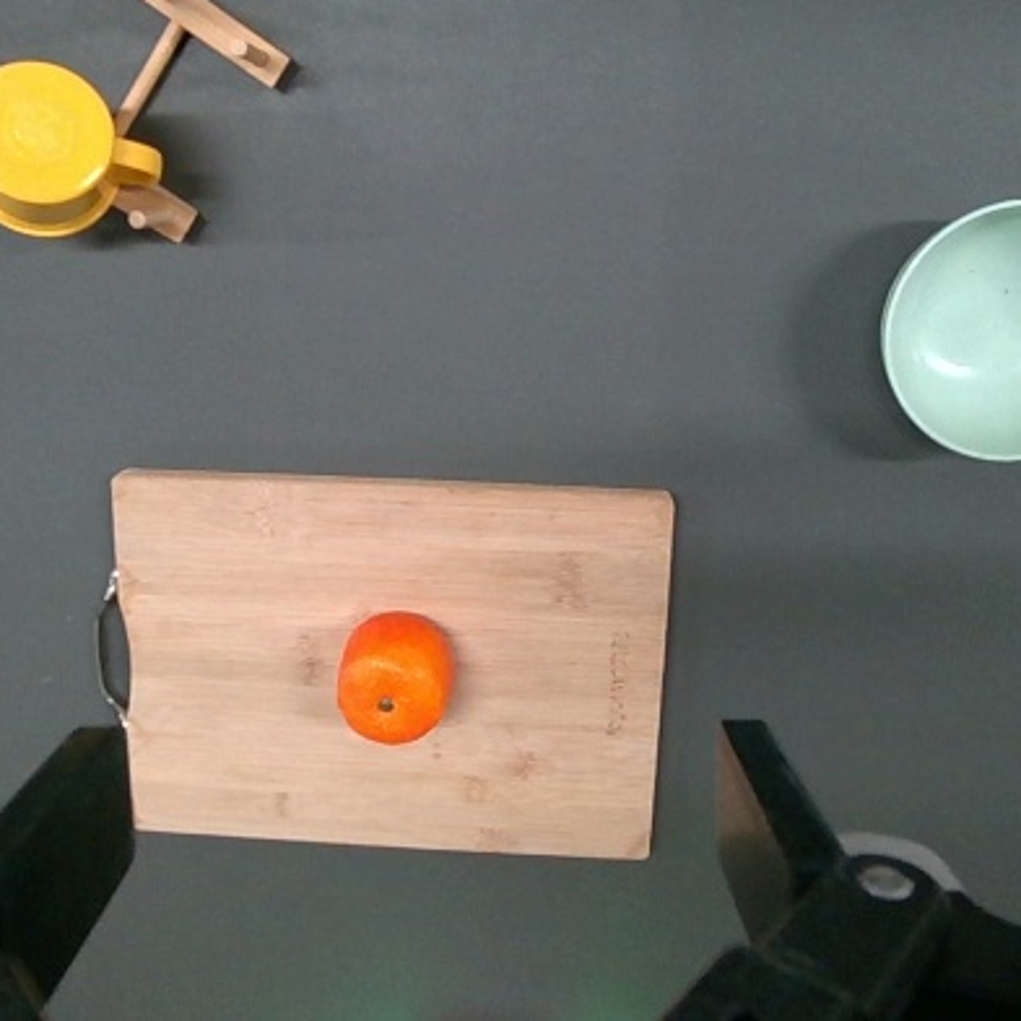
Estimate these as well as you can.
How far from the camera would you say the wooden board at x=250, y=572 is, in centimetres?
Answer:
60.3 centimetres
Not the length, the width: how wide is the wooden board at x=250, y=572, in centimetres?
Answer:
32.4 centimetres
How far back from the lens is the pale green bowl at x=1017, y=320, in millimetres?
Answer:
551 millimetres
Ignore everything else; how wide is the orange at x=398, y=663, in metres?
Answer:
0.065 metres
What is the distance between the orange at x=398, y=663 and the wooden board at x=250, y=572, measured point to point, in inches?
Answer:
4.5 inches
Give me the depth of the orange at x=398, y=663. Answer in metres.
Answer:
0.554 metres
